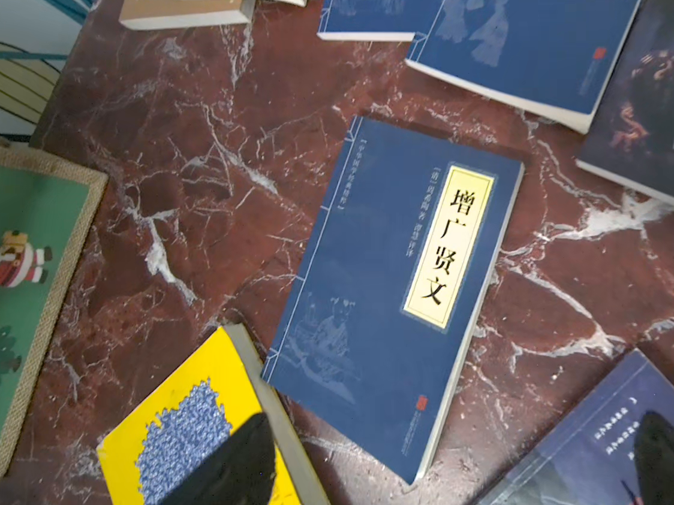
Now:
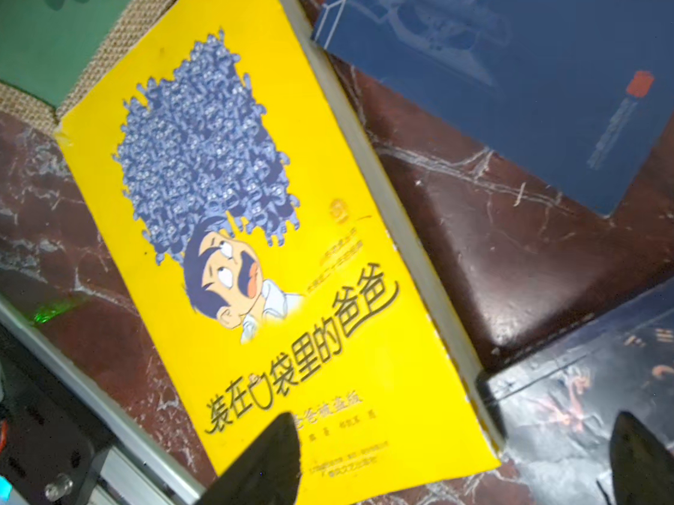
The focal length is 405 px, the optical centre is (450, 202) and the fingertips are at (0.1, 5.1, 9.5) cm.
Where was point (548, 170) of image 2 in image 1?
[384, 457]
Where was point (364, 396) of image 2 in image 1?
out of view
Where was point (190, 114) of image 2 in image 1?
[187, 430]
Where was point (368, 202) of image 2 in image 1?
[290, 486]
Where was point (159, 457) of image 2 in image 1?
out of view
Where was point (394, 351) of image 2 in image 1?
out of view
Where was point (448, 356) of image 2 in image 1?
out of view
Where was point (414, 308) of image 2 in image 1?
out of view
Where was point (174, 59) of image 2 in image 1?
[180, 396]
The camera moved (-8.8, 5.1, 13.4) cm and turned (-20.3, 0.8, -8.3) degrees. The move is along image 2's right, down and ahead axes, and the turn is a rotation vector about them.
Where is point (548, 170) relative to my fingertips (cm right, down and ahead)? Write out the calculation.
Match in image 1: (384, 457)
Lens distortion: small
Without the rotation = (384, 457) rotated by (20.3, -0.8, 8.3) degrees = (365, 278)
Shift in x = 365 − 548 = -183 px
Pixels from centre = 365 − 450 = -85 px
Depth = (focal length × move right − pixels from centre × move ahead) / shift = (405 × (-8.8) − (-85) × 13.4) / (-183) = (-3564 − (-1139)) / (-183) = -2425 / (-183) = 13.3 cm
Right of the camera = (x − centre x) × depth / focal length = (548 − 450) × 13.3 / 405 = 3.2 cm
Down from the camera = (y − centre y) × depth / focal length = (170 − 202) × 13.3 / 405 = -1.1 cm
From the fingertips = (right, down, depth) − fingertips = (3.2, -1.1, 13.3) − (0.1, 5.1, 9.5) = (3.1, -6.2, 3.8) cm
Between the fingers? no
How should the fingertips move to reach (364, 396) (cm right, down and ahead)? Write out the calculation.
Match in image 1: out of view, so can't triangulate
Estimated depth ≈ 16.8 cm
Right of the camera ≈ -3.6 cm
Down from the camera ≈ 7.5 cm
From the fingertips = (right, down, depth) − fingertips = (-3.6, 7.5, 16.8) − (0.1, 5.1, 9.5) = (-3.7, 2.4, 7.3) cm
Between the fingers? no
